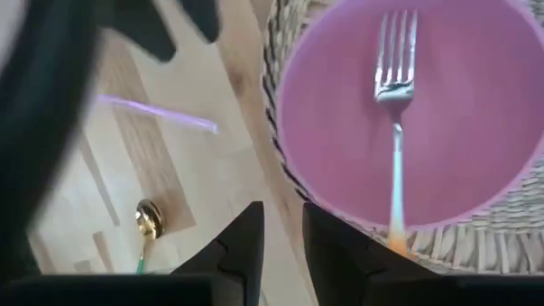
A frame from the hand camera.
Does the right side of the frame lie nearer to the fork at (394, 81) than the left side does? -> Yes.
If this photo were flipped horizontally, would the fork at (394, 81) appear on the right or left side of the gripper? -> Left.
